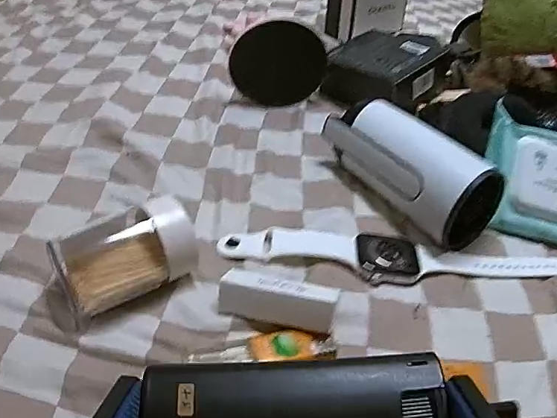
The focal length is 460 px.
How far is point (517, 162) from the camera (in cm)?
32.0
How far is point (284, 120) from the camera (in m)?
0.422
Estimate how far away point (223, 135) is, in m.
0.391
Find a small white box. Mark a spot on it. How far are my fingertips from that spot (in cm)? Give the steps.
Where the fingertips would meet: at (290, 382), depth ~ 13.1 cm
Small white box: at (251, 294), depth ~ 24.8 cm
Forward = object depth - fingertip depth = 24.8 - 13.1 = 11.7 cm
Right of the fingertips ~ -2.1 cm
Down from the fingertips ~ -1.7 cm
Distance = sqrt(forward**2 + right**2 + down**2) = sqrt(11.7**2 + (-2.1)**2 + (-1.7)**2) = 12.0 cm
